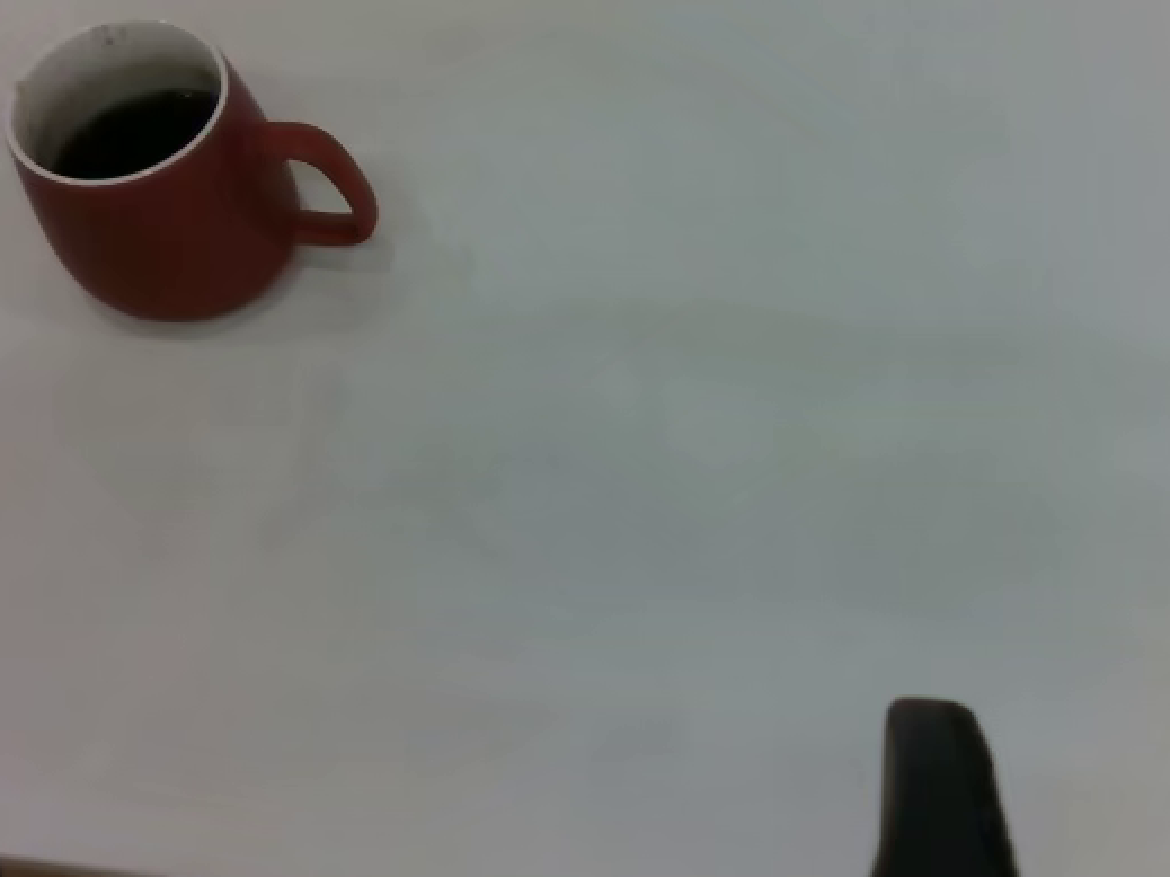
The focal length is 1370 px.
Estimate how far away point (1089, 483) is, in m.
0.534
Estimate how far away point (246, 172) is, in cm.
52.1
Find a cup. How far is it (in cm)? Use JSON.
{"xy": [163, 215], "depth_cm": 50.2}
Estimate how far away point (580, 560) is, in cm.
51.4
